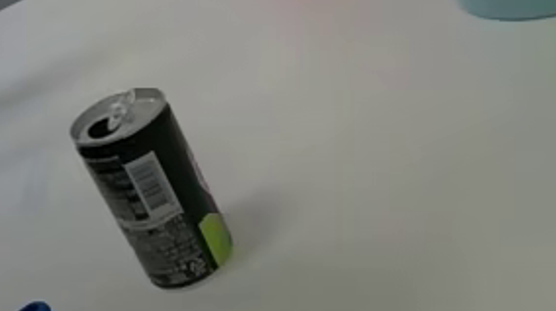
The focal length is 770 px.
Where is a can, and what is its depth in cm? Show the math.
Pixel: (151, 188)
Endpoints: (107, 96), (199, 280)
Size in the image = √((199 − 107)² + (280 − 96)²) = 206 px
Actual size ≈ 11.2 cm
Depth = focal length × actual size ÷ size in the image = 770 × 11.2 ÷ 206 = 41.9 cm
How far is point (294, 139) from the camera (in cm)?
52.9
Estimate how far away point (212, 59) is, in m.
0.690
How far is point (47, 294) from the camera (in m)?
0.456
